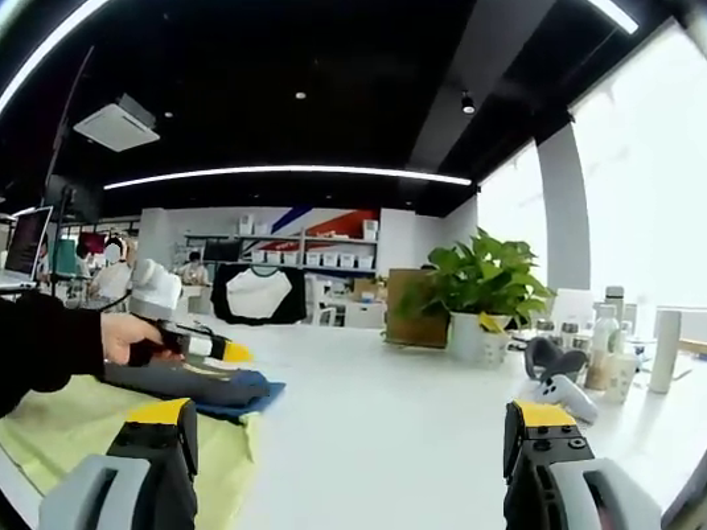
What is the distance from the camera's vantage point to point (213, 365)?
49.5 centimetres

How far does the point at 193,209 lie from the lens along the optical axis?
561.5 cm

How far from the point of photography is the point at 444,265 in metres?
0.75

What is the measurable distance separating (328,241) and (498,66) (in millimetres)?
4291

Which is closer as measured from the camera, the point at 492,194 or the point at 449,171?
the point at 492,194

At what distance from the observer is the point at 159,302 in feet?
0.93

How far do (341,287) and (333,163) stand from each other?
6.558 ft

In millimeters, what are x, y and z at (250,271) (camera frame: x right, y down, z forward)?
(-511, 29, 1322)

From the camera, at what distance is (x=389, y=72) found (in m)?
2.13

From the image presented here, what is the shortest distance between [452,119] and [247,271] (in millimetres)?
2634

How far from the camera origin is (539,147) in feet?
7.64

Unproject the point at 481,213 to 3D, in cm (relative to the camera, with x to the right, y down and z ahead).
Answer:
(199.9, -82.4, 399.6)

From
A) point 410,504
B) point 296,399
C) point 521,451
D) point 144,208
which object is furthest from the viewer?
point 144,208

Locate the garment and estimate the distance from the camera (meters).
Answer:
(196, 386), 0.364 meters

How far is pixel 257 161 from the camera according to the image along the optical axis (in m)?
4.18

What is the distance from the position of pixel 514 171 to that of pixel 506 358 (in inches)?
126.06

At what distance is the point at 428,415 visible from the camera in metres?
0.35

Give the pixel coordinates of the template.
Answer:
(64, 426)

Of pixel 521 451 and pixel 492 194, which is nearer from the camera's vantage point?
pixel 521 451
